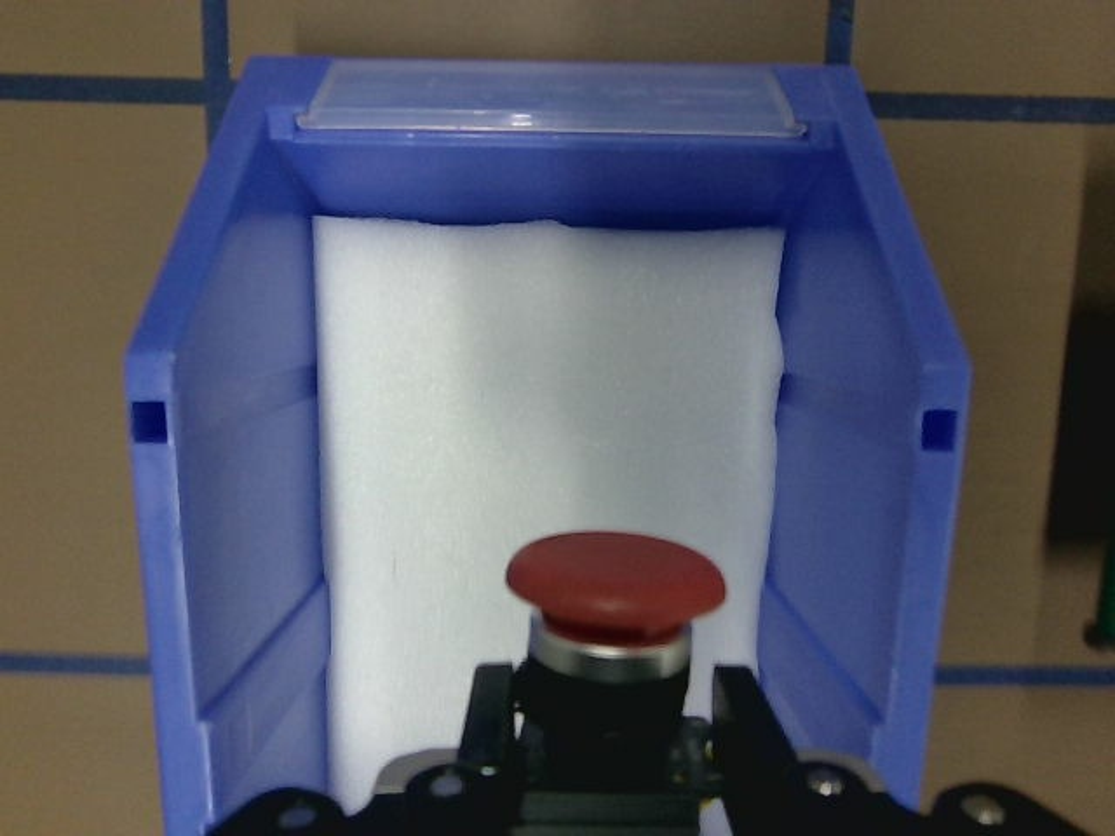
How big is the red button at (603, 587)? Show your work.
Real size ≈ 4.0 cm
Opposite edges: (508, 580), (724, 597)
Size in the image = √((724 - 508)² + (597 - 580)²) = 217 px
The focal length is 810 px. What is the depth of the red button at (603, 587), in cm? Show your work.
Distance from the camera = focal length × real size / size in the image = 810 × 4.0 / 217 = 14.9 cm
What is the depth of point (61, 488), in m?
0.338
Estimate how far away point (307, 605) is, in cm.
29.4
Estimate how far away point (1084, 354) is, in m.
0.333
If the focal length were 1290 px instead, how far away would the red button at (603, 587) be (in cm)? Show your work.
Distance from the camera = focal length × real size / size in the image = 1290 × 4.0 / 217 = 23.8 cm
